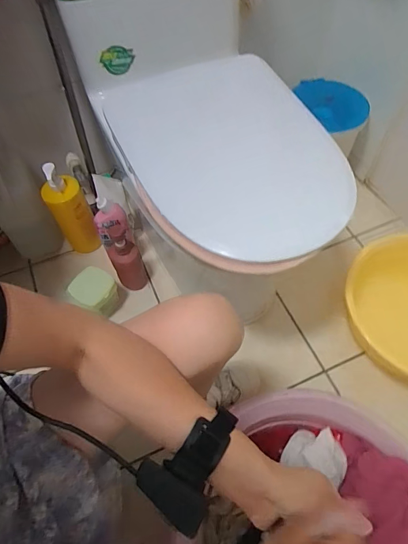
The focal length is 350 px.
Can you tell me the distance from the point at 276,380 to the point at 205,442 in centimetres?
56.1

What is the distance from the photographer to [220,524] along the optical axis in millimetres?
658

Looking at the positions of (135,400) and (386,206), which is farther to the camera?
(386,206)

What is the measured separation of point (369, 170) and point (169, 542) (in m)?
1.116

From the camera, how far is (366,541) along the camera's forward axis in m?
0.570

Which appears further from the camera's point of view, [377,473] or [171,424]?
[377,473]

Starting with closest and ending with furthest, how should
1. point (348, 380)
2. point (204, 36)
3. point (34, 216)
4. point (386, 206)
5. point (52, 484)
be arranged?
point (52, 484)
point (204, 36)
point (348, 380)
point (34, 216)
point (386, 206)

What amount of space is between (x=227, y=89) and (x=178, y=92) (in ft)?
0.347

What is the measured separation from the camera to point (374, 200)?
1.117 metres

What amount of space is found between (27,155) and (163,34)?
49.9 cm

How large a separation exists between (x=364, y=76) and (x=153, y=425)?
1.087 meters

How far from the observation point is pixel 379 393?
824 mm

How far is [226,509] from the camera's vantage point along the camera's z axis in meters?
0.655

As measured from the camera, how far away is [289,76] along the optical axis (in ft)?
3.516

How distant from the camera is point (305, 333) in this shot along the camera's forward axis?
0.903 meters

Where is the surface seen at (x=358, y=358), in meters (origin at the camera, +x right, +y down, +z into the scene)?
(0.383, 0.215, 0.870)

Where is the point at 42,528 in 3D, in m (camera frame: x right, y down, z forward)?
(-0.182, 0.290, 0.397)

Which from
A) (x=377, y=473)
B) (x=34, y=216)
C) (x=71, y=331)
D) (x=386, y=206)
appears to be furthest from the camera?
(x=386, y=206)

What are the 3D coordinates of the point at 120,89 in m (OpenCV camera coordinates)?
(-0.178, -0.392, 0.754)

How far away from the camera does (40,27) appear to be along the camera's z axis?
76.5 cm

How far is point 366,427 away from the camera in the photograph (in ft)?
2.073

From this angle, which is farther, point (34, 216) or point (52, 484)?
point (34, 216)

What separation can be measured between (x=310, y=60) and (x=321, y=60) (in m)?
0.031
